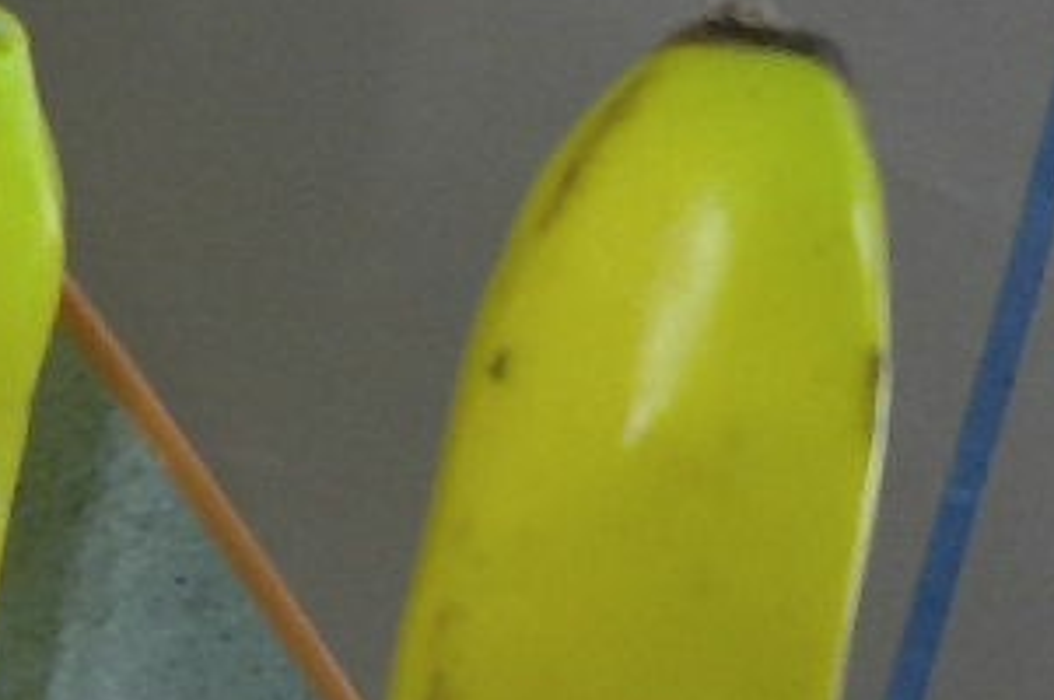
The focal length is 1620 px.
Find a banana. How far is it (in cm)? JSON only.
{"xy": [660, 477], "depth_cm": 12.5}
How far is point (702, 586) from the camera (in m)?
0.124
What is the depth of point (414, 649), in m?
0.129
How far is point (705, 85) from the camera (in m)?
0.142
